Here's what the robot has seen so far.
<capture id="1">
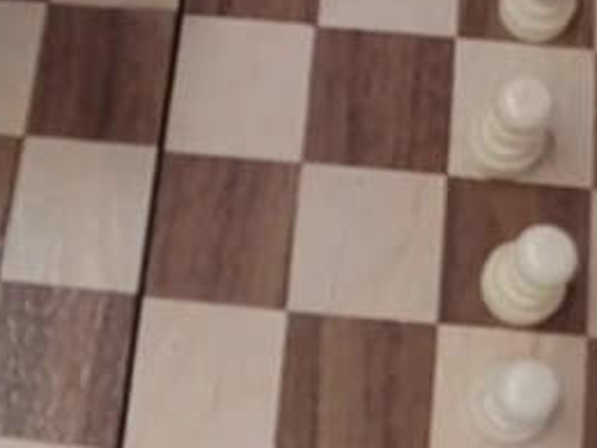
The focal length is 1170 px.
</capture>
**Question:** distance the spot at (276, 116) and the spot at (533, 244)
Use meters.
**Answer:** 0.063

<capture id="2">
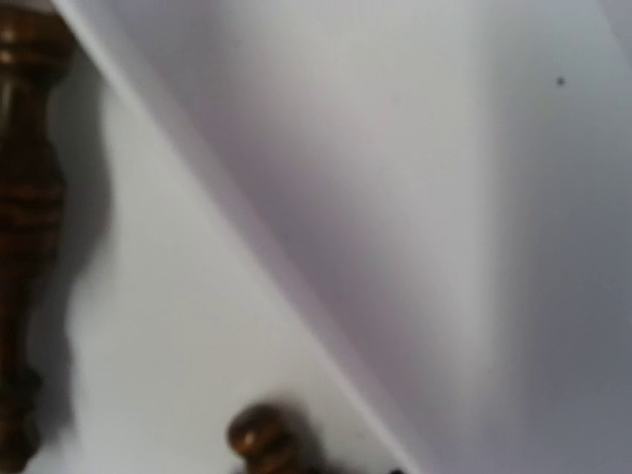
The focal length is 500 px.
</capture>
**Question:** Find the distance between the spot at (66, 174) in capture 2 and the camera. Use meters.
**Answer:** 0.077

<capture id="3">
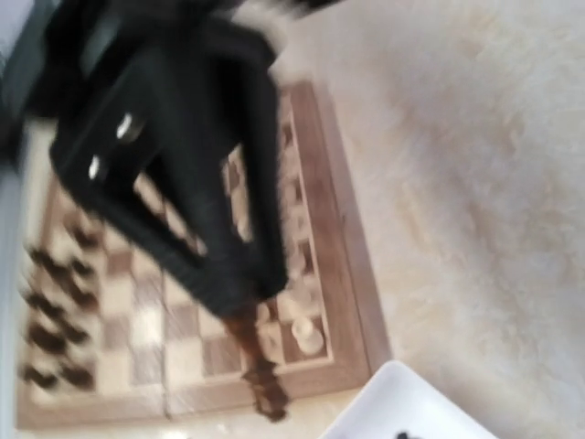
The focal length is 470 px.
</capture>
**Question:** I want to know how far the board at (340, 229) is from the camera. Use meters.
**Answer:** 0.348

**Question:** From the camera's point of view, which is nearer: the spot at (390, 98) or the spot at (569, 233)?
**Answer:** spot at (569, 233)

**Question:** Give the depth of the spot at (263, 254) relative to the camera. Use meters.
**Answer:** 0.154

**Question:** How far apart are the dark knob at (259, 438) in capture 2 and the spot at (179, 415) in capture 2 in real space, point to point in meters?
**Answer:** 0.016

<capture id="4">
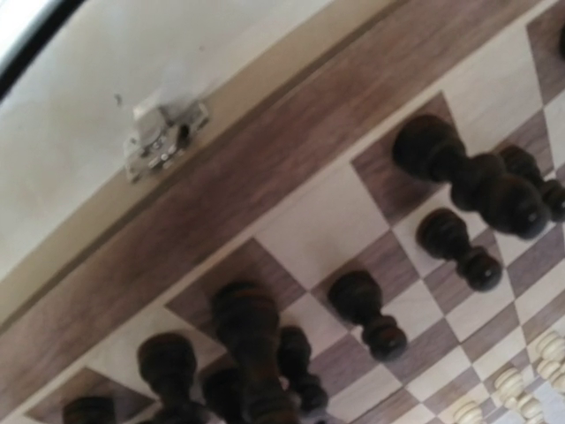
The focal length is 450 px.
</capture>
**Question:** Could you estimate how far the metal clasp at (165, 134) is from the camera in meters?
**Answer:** 0.103

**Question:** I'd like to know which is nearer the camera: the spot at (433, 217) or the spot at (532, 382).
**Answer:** spot at (433, 217)

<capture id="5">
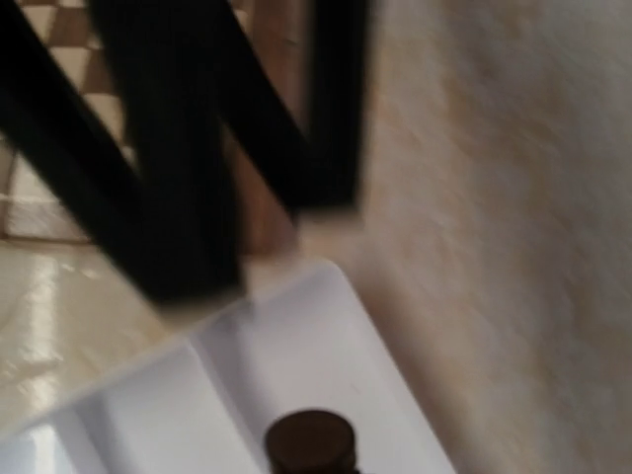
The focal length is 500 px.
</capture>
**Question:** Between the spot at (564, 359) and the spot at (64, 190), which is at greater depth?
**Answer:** spot at (564, 359)

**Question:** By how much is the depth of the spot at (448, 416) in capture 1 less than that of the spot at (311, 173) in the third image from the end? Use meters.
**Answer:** 0.156

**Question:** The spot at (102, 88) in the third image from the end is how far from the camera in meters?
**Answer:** 0.131

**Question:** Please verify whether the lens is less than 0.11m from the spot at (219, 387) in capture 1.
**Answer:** No.

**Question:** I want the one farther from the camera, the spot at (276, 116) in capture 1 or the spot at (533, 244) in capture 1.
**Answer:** spot at (276, 116) in capture 1

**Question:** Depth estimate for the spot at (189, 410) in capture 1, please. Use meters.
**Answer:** 0.224

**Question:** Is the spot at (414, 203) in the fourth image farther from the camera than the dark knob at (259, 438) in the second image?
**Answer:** Yes.

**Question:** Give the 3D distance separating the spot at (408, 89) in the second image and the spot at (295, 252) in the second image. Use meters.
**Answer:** 0.034

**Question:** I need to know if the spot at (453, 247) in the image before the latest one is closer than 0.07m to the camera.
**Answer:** No.

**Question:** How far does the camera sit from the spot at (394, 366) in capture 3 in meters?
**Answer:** 0.280

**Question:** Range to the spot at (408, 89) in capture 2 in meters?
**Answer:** 0.082

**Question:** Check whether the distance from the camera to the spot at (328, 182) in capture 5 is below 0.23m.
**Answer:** Yes.

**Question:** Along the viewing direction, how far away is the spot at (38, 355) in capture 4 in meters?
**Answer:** 0.111

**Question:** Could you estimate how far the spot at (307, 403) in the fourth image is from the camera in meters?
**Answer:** 0.120

